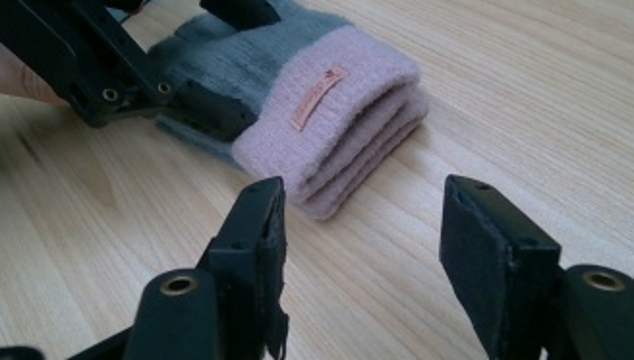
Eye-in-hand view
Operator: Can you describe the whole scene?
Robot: A soft, folded knit item with a grey-green part and a pinkish part bearing a small brownish label rests on a light wood-grain surface. A black gripper reaches over it from the upper left, where a bit of a person's hand is also visible. Two black gripper jaws stand open in the foreground.
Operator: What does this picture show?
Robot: A folded knit item in grey-green and dusty pink lies on a light wooden surface, with black gripper parts around it.
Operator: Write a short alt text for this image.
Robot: Black grippers near a folded two-tone knit item on a pale wood surface.
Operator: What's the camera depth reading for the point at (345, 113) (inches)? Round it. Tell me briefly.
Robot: Roughly 7 inches.
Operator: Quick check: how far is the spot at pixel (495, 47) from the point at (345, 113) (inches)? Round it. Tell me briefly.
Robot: Around 4 inches, point to point.
